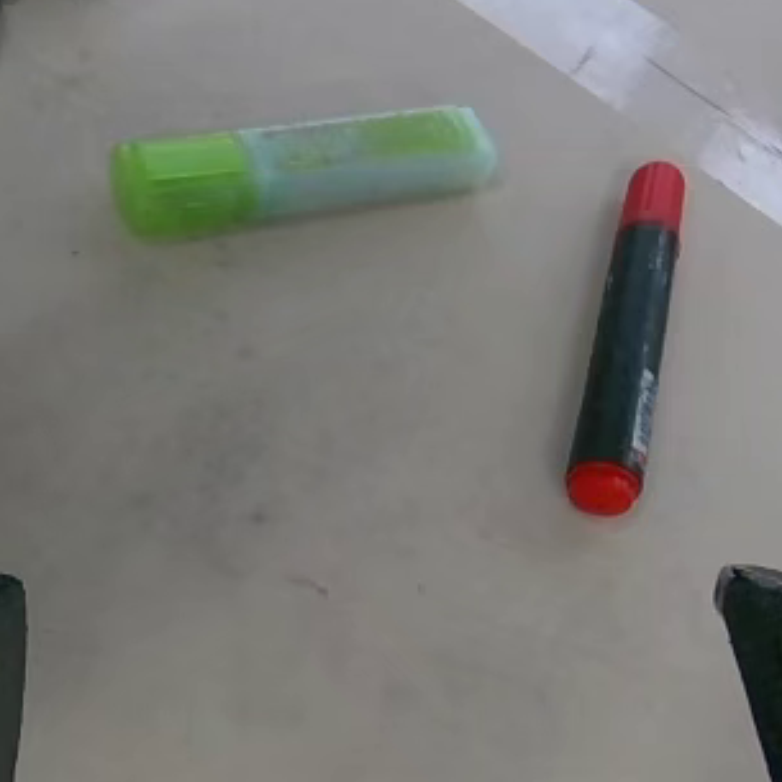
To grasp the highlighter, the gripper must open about 22 millimetres.
